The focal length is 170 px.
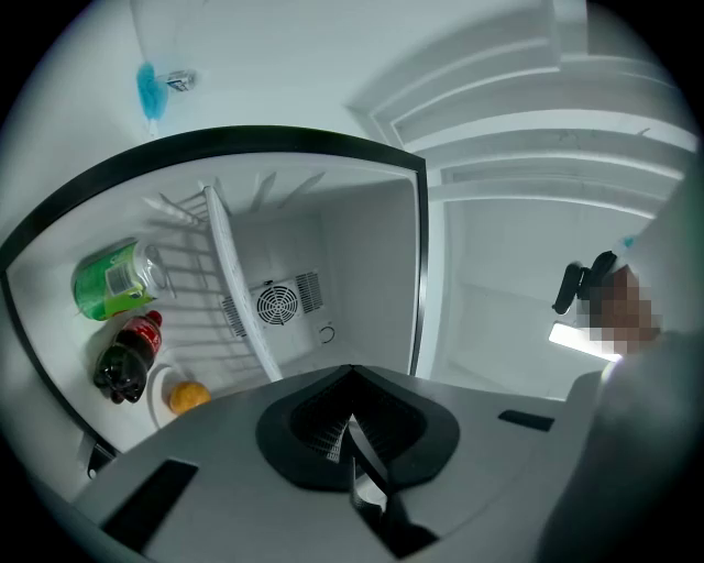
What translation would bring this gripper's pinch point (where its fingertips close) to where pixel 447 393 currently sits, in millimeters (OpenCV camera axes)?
(38, -1, -45)

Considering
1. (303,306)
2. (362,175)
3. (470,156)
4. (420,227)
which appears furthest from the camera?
(470,156)

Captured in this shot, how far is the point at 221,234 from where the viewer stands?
4.46 inches

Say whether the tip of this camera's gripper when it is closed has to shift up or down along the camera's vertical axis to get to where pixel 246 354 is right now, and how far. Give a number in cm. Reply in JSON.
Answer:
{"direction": "down", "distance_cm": 9.2}

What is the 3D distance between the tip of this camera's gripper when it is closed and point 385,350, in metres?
0.197

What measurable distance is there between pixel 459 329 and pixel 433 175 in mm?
1483

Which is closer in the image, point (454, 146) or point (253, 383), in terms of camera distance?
point (253, 383)

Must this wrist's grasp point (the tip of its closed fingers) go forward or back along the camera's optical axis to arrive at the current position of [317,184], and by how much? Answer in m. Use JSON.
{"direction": "forward", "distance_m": 0.039}

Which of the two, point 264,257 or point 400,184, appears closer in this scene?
point 400,184

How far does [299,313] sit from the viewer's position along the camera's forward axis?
1.111 feet

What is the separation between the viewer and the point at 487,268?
1.323 meters

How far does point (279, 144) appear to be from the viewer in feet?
0.270

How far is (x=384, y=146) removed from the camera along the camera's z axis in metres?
0.124

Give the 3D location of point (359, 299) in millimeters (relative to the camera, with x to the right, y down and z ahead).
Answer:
(15, 30, 312)

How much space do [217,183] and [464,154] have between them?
105.0cm

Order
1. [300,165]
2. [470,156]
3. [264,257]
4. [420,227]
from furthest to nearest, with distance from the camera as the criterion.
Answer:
[470,156], [264,257], [420,227], [300,165]

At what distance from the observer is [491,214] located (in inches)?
38.39

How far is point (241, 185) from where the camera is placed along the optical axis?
0.105 m

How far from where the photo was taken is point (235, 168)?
7.7 cm

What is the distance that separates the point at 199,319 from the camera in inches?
8.97

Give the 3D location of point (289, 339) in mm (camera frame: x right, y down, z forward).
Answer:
(-133, 121, 339)

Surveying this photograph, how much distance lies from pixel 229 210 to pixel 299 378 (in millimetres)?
206

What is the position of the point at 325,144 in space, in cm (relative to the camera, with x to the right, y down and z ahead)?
(-1.9, -9.9, 9.7)

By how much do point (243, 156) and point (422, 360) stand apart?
5.903 ft

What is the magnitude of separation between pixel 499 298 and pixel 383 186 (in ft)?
5.785

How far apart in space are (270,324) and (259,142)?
1.000ft

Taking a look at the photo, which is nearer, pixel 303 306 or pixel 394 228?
pixel 394 228
